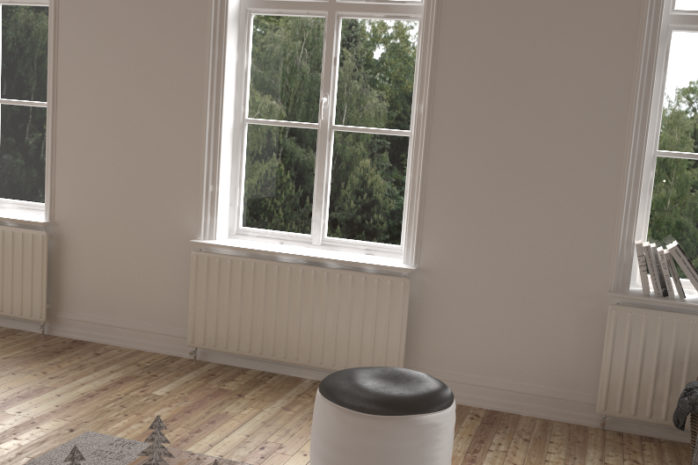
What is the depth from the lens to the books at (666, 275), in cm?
366.1
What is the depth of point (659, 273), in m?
3.612
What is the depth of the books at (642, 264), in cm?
369.1
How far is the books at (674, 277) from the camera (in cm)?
364.6
